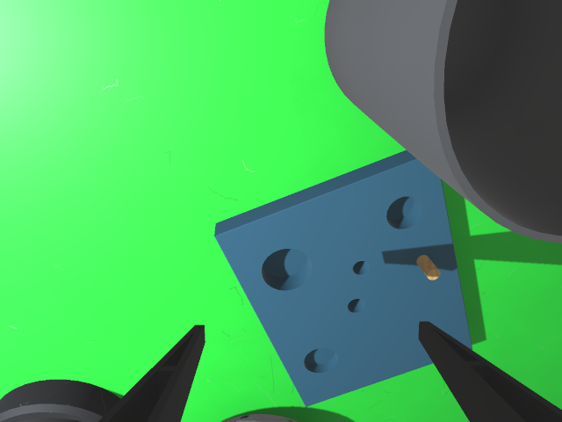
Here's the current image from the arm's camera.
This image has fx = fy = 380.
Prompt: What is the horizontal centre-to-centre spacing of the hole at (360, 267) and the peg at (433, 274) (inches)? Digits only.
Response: 1.3

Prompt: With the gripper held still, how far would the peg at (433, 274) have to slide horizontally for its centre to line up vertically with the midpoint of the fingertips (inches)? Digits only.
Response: 3.1

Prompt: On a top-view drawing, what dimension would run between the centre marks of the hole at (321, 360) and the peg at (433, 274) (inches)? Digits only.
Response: 3.4

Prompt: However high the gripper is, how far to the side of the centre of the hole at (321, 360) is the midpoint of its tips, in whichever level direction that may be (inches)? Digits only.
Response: 3.9

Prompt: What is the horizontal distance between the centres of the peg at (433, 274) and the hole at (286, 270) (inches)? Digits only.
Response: 2.9

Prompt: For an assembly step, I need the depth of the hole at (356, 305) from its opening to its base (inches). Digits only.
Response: 0.4

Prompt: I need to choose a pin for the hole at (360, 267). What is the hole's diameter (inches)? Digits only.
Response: 0.3

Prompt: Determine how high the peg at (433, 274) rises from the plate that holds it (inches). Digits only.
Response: 0.5

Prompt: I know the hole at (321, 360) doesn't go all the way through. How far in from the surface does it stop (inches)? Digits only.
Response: 0.3

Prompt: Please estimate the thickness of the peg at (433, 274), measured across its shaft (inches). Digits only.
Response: 0.3

